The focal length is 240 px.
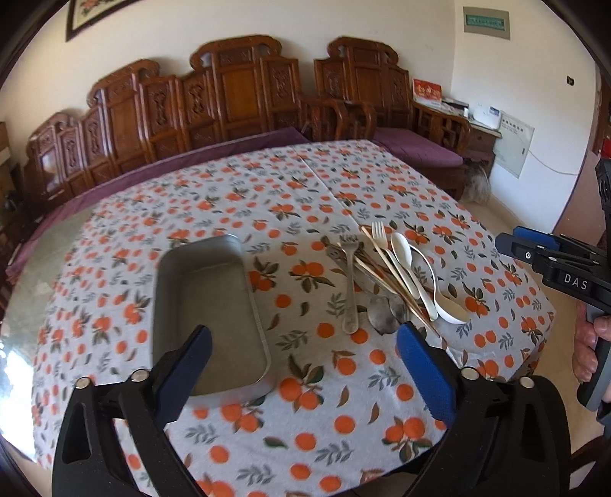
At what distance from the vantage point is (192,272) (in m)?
0.328

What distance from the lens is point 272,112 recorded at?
1.134 meters

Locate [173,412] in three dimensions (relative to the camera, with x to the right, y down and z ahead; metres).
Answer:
(-0.052, 0.059, 0.067)

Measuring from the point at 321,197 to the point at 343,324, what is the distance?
0.286 m

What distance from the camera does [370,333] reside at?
26.2 centimetres

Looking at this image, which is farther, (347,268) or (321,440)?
(347,268)

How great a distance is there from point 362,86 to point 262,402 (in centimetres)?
161.7

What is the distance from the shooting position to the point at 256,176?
552 mm

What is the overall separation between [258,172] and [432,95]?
5.285 ft

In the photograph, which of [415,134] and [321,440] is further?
[415,134]

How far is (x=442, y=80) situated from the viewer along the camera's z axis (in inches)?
48.66

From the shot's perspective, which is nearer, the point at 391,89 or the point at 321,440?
the point at 321,440

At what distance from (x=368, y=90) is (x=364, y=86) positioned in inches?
1.44

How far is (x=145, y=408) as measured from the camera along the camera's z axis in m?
0.050

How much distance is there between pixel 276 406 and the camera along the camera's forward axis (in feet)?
0.675

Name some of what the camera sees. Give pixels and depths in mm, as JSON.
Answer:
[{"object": "tablecloth", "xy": [313, 417], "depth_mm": 197}, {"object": "metal tray", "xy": [208, 310], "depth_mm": 285}]

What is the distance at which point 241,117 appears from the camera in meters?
1.099

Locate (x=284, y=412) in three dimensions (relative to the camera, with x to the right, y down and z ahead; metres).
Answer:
(-0.021, 0.154, 0.201)
